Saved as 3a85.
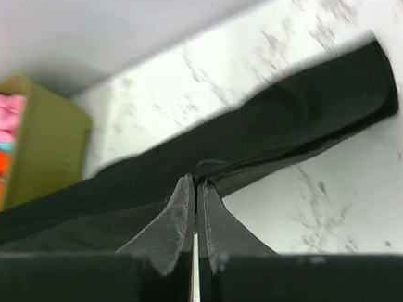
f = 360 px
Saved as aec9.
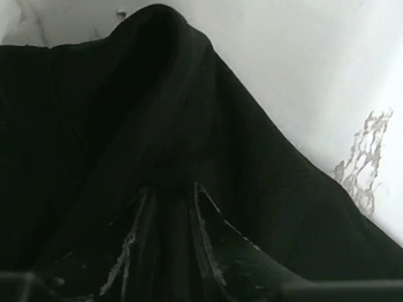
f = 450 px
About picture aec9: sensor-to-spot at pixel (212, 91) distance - 5.8 inches
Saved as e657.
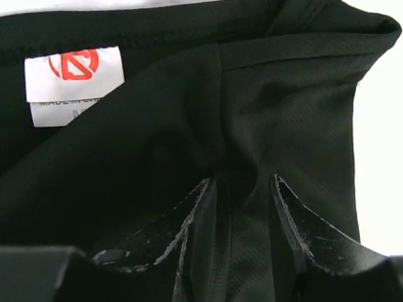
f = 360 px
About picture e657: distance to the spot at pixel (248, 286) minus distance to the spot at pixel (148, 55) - 1.3 inches
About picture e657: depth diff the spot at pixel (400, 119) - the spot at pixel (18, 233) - 2.1 inches
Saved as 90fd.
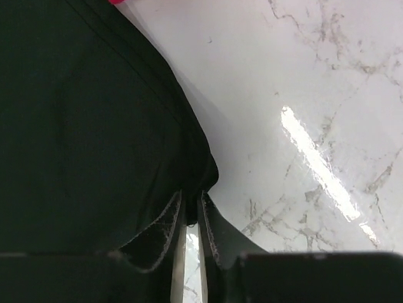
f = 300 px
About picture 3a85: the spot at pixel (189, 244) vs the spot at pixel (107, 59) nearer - the spot at pixel (189, 244)
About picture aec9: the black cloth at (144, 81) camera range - 5.3 inches
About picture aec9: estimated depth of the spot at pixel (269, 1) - 5.8 inches
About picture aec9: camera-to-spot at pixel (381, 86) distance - 6.9 inches
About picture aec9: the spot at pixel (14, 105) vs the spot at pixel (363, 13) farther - the spot at pixel (363, 13)
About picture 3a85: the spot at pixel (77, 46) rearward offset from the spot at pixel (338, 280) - 26.1 inches
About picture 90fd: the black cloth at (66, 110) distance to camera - 6.0 inches
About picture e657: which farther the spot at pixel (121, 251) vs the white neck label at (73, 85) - the white neck label at (73, 85)
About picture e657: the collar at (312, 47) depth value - 5.8 inches
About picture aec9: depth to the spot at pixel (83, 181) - 5.4 inches
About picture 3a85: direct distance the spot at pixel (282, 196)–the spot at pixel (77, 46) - 19.2 inches
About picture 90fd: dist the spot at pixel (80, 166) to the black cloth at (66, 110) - 1.2 inches
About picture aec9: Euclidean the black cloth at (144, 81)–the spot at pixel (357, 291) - 4.3 inches
